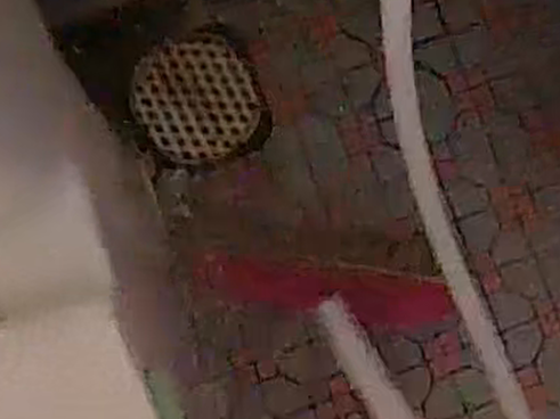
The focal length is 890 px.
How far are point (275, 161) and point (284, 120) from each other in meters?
0.044

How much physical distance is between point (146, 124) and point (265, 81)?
13.1 centimetres

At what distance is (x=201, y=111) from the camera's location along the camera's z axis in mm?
936

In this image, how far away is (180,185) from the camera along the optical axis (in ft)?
3.047

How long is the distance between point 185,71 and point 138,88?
0.051 meters

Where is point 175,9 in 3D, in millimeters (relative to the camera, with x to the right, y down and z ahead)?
(-108, -206, 928)

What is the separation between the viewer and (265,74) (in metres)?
0.932

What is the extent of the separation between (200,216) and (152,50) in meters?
0.179

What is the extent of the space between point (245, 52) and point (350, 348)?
454mm

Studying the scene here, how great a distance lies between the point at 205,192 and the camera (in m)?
0.932

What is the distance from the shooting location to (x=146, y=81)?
933 millimetres

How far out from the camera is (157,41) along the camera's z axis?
0.931 m

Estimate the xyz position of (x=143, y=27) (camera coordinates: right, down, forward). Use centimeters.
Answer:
(-14.0, -18.7, 92.6)

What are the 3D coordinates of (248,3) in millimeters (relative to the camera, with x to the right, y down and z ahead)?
(-33, -212, 924)

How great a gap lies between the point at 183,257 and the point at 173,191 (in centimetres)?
6.9

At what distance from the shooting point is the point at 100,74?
3.037 feet

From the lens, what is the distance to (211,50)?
932mm

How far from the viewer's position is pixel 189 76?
3.062ft
